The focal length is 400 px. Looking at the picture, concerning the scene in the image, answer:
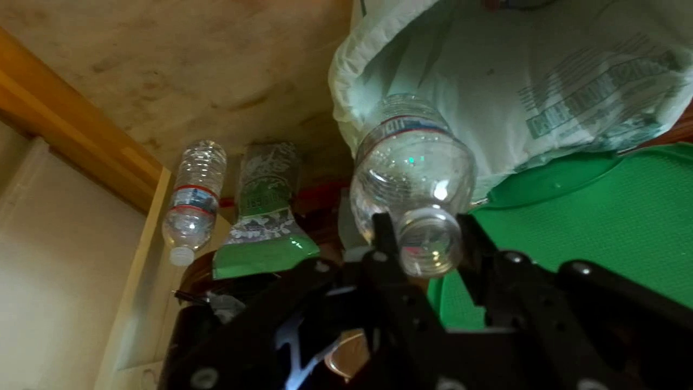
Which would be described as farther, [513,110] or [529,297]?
[513,110]

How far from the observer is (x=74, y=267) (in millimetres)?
1669

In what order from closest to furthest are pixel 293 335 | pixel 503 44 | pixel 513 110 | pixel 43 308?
pixel 293 335, pixel 513 110, pixel 503 44, pixel 43 308

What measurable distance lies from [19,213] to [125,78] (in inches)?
55.18

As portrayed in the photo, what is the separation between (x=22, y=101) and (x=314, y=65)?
63.59 inches

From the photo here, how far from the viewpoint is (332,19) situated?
476 millimetres

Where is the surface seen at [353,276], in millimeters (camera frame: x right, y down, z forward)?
(1, 25, 125)

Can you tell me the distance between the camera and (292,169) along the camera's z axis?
1.882 ft

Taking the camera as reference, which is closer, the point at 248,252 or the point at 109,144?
the point at 248,252

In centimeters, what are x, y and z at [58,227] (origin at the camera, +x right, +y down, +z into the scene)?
(-121.0, 12.7, 164.5)

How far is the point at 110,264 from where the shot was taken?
185.1 cm

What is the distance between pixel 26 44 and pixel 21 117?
1485 mm

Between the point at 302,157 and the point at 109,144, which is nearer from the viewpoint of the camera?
the point at 302,157

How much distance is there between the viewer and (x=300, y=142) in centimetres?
61.6

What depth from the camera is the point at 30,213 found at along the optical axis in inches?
60.99

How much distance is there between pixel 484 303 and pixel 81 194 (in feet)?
6.869

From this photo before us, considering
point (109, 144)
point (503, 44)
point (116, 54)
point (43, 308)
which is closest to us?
point (503, 44)

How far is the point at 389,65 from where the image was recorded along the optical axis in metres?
0.366

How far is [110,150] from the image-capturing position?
5.795 feet

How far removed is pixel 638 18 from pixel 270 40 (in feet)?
1.221

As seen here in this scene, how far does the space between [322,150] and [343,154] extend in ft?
0.111

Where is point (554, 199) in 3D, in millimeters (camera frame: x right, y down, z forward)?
(179, 2, 350)

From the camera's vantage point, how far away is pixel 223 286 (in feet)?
1.954
